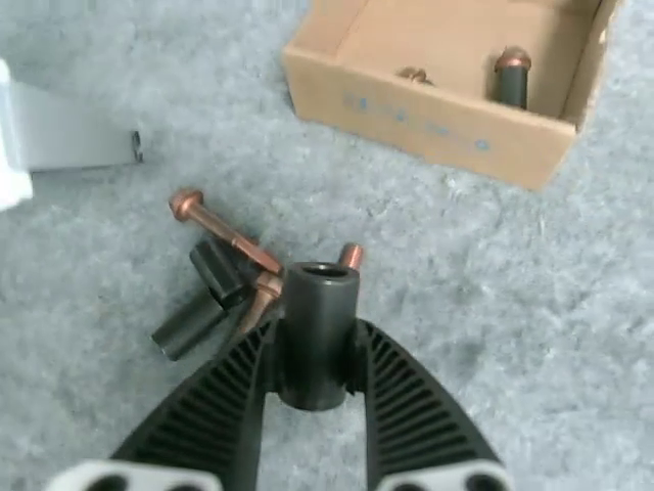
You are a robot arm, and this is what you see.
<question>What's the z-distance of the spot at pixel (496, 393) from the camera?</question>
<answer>20.6 cm</answer>
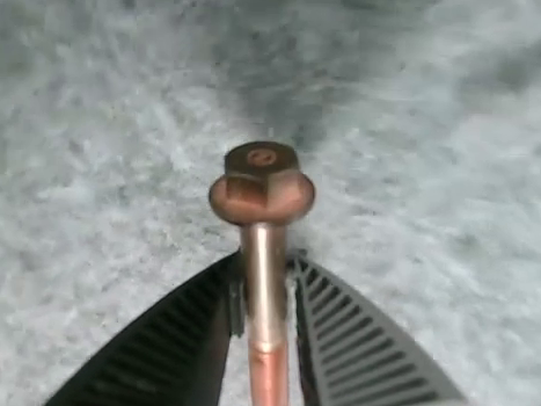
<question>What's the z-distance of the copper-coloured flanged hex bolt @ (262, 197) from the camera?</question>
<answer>10.5 cm</answer>
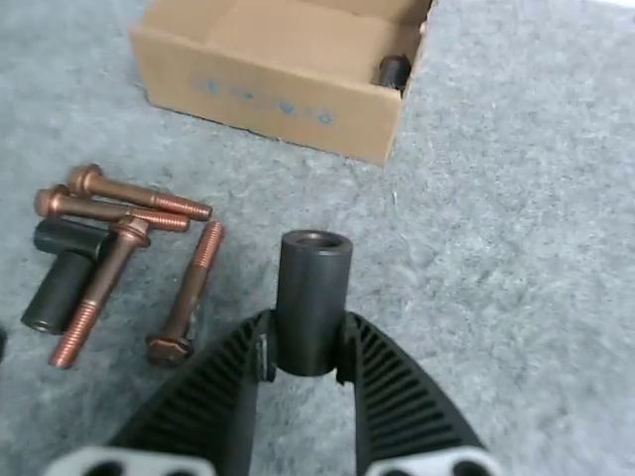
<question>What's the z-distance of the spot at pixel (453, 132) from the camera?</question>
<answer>28.0 cm</answer>
